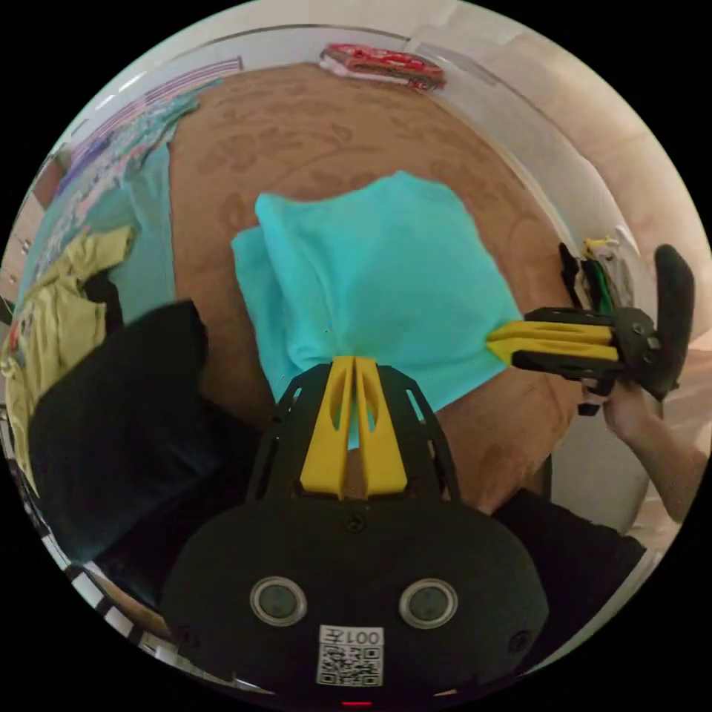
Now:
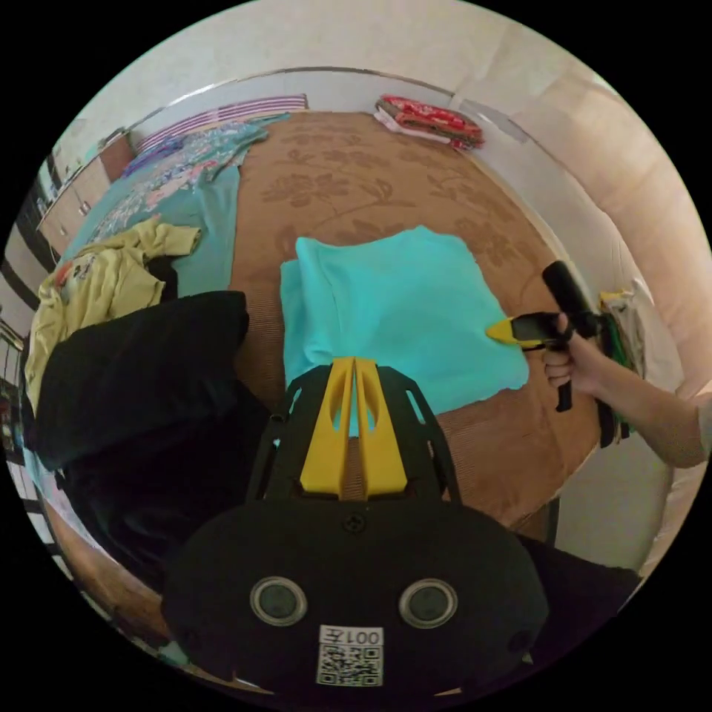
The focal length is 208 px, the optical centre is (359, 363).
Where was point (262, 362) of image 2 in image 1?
[234, 373]
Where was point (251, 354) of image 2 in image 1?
[220, 366]
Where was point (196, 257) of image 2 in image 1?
[132, 261]
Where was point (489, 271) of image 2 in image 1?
[474, 218]
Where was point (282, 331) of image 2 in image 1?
[249, 328]
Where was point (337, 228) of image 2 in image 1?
[293, 185]
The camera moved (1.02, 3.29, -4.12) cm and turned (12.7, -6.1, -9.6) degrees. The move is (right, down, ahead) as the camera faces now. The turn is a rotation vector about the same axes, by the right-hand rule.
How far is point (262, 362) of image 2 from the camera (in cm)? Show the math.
Match in image 1: (234, 373)
Lens distortion: too large to triangulate
Estimated depth ~ 22.8 cm
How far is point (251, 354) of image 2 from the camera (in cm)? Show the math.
Match in image 1: (220, 366)
Lens distortion: too large to triangulate
Estimated depth ~ 22.9 cm
